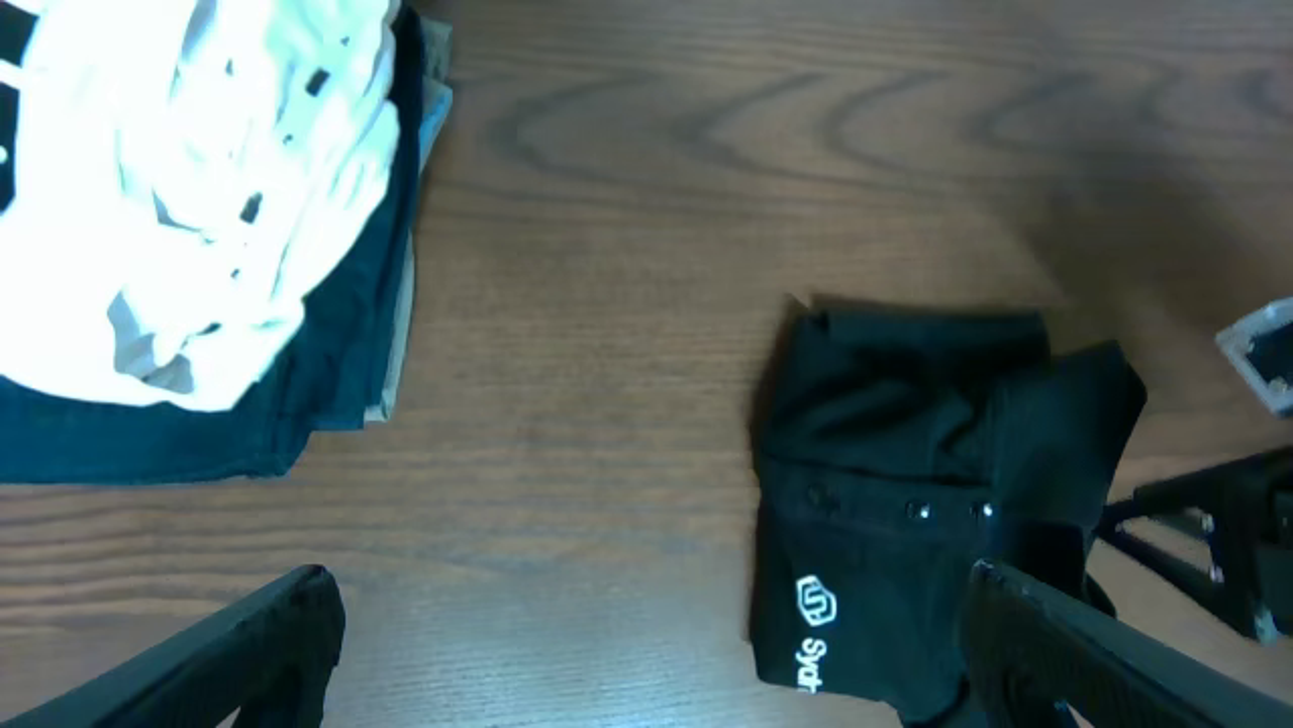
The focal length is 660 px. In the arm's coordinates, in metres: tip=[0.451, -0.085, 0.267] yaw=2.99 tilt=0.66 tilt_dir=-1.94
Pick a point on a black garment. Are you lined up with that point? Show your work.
Black garment: at (940, 443)
Spot straight below the gripper: (565, 515)
Offset right in the picture ≈ 0.195 m
Offset up in the picture ≈ 0.039 m
Picture right, in the arm's axes = (cos(yaw), sin(yaw)) = (cos(2.99), sin(2.99)) = (-0.989, 0.151)
Picture up, in the arm's axes = (-sin(yaw), cos(yaw)) = (-0.151, -0.989)
Move = offset right × picture right + offset up × picture up = 0.195 × (-0.989, 0.151) + 0.039 × (-0.151, -0.989) = (-0.199, -0.009) m
Target = tip + move = (0.451, -0.085) + (-0.199, -0.009) = (0.252, -0.094) m
Length of the move = √((-0.199)² + (-0.009)²) = 0.199 m
Lined up (within 0.02 m)? 0.199 ≥ 0.02, so no
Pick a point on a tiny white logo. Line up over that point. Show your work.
Tiny white logo: at (815, 597)
Spot straight below the gripper: (565, 515)
Offset right in the picture ≈ 0.134 m
Offset up in the picture ≈ -0.042 m
Picture right, in the arm's axes = (cos(yaw), sin(yaw)) = (cos(2.99), sin(2.99)) = (-0.989, 0.151)
Picture up, in the arm's axes = (-sin(yaw), cos(yaw)) = (-0.151, -0.989)
Move = offset right × picture right + offset up × picture up = 0.134 × (-0.989, 0.151) + (-0.042) × (-0.151, -0.989) = (-0.126, 0.062) m
Target = tip + move = (0.451, -0.085) + (-0.126, 0.062) = (0.325, -0.023) m
Length of the move = √((-0.126)² + 0.062²) = 0.140 m
Lined up already (within 0.02 m)? 0.140 ≥ 0.02, so no
